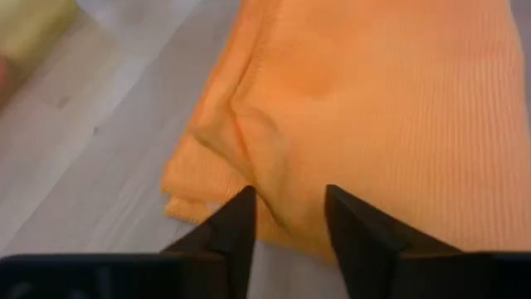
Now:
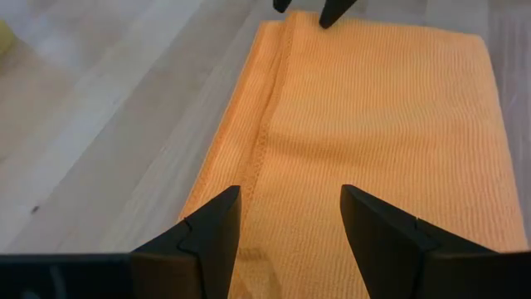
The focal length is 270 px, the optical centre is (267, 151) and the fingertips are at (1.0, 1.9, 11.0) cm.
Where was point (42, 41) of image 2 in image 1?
[98, 11]
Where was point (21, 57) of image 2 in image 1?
[82, 23]
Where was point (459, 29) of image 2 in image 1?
out of view
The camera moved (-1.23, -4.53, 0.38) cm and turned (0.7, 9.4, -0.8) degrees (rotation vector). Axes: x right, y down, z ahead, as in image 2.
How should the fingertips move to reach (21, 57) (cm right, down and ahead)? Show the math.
Match in image 1: (82, 23)
Lens distortion: small
Without the rotation = (82, 23) rotated by (-0.7, -9.4, 0.8) degrees = (12, 6)
Shift in y = 6 - 57 = -51 px
Pixels from centre = 6 - 151 = -145 px
Depth = (focal length · move down - pixels from centre · move ahead) / shift = (270 · (-4.53) - (-145) · 0.38) / (-51) = (-1223.1 - (-55.1)) / (-51) = -1168 / (-51) = 22.9 cm
Right of the camera ≈ -21.2 cm
Down from the camera ≈ -8.1 cm
From the fingertips = (right, down, depth) - fingertips = (-21.2, -8.1, 22.9) - (1.0, 1.9, 11.0) = (-22.2, -10.0, 11.9) cm
Between the fingers? no
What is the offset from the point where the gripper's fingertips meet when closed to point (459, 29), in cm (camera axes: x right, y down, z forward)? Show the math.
Match in image 1: out of view, so can't triangulate
Depth ≈ 21.1 cm
Right of the camera ≈ 15.2 cm
Down from the camera ≈ -9.7 cm
From the fingertips = (right, down, depth) - fingertips = (15.2, -9.7, 21.1) - (1.0, 1.9, 11.0) = (14.2, -11.6, 10.1) cm
Between the fingers? no
